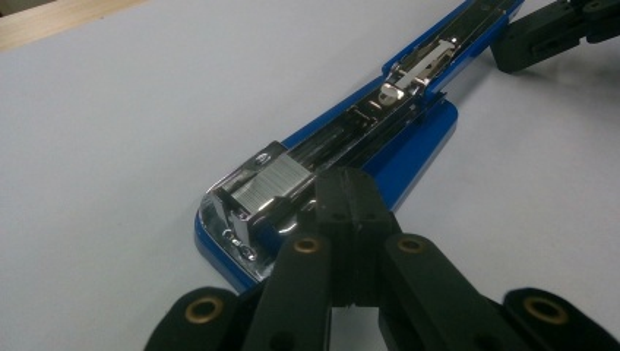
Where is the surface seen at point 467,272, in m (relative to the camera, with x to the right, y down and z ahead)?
(0.059, 0.037, 0.119)

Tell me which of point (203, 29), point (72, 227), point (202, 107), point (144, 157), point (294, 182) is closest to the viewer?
point (294, 182)

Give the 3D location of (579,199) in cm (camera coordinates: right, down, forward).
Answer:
(12.2, 1.1, 14.2)

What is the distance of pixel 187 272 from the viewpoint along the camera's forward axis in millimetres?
114

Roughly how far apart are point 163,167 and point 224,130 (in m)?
0.03

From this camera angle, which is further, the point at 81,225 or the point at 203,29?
the point at 203,29

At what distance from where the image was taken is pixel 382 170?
0.431 ft

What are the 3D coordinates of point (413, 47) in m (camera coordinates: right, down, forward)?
(0.049, -0.062, 0.152)

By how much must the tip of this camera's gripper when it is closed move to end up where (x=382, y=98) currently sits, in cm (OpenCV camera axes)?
(2.0, -3.9, 1.6)

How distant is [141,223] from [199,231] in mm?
30

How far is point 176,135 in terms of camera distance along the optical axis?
0.15 metres

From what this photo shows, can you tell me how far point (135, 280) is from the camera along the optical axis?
112 millimetres

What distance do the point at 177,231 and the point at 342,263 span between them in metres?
0.08

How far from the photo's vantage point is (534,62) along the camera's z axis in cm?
18.5

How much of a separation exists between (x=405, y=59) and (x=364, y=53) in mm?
64

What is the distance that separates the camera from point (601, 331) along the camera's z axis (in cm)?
5.1

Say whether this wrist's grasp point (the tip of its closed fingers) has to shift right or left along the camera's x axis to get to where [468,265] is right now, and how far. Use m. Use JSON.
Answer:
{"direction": "right", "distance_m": 0.051}

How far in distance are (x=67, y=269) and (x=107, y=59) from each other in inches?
5.25

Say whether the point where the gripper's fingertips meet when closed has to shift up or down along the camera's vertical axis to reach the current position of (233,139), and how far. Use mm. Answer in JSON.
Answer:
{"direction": "up", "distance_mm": 25}

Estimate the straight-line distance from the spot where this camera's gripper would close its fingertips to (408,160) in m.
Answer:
0.04

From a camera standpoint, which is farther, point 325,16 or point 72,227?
point 325,16

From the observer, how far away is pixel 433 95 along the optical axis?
0.15m

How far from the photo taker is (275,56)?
0.20 meters

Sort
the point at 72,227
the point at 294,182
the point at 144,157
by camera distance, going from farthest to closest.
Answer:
the point at 144,157 → the point at 72,227 → the point at 294,182

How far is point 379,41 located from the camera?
213 millimetres

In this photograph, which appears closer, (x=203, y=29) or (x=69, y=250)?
(x=69, y=250)

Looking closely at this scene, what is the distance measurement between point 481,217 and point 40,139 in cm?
20.4
